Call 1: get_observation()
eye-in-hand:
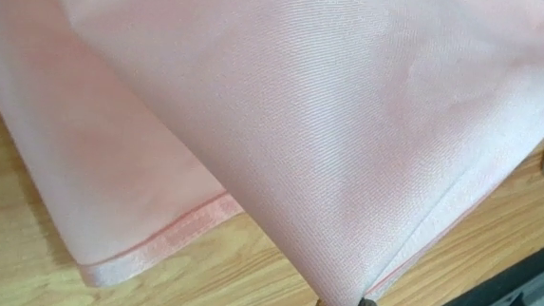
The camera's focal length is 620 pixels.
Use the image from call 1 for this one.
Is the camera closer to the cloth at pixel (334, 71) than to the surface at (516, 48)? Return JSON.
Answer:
{"result": true}
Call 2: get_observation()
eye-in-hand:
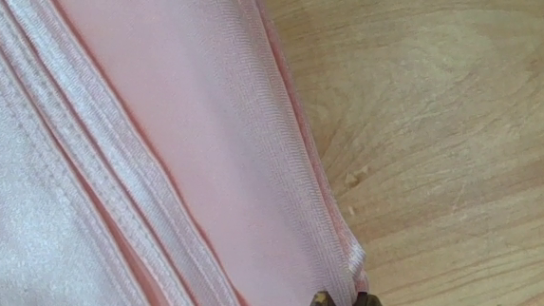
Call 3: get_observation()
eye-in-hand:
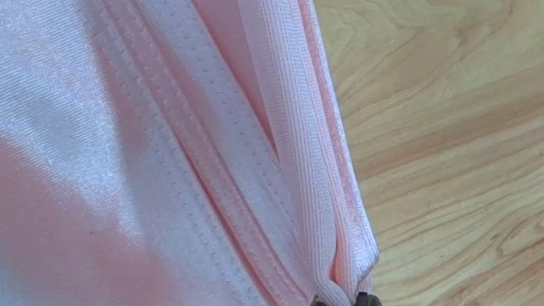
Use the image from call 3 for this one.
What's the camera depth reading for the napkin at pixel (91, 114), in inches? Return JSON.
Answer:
{"result_in": 7}
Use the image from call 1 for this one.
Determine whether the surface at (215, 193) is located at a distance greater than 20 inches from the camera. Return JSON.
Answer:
{"result": false}
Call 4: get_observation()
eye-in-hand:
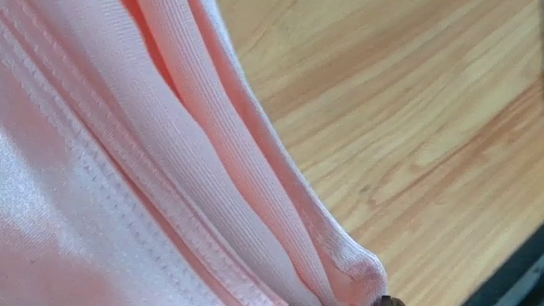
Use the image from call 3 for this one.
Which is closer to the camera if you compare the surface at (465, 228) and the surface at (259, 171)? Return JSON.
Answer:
{"result": "surface at (259, 171)"}
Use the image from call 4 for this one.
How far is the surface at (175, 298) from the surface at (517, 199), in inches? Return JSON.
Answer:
{"result_in": 7}
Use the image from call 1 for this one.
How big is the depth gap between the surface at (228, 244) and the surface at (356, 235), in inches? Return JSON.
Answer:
{"result_in": 4}
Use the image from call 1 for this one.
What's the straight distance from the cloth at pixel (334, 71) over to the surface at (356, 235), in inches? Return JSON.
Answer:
{"result_in": 2}
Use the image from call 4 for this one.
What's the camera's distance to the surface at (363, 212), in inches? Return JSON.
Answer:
{"result_in": 9}
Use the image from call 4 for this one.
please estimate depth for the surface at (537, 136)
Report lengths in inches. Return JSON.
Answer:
{"result_in": 11}
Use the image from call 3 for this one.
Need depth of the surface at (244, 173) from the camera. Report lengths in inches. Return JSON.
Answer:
{"result_in": 7}
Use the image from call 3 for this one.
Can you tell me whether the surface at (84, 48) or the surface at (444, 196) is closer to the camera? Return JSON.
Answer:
{"result": "surface at (84, 48)"}
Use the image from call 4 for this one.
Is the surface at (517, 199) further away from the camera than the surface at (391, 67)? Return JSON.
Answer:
{"result": true}
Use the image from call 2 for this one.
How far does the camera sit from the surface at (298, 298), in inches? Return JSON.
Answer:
{"result_in": 7}
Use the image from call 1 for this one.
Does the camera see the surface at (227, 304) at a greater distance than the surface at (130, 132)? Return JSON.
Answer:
{"result": true}
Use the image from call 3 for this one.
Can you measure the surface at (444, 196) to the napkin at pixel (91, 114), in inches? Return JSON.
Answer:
{"result_in": 5}
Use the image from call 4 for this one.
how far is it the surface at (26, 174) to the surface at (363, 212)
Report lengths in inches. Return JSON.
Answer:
{"result_in": 5}
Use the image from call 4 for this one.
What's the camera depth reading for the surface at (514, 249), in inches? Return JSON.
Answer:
{"result_in": 11}
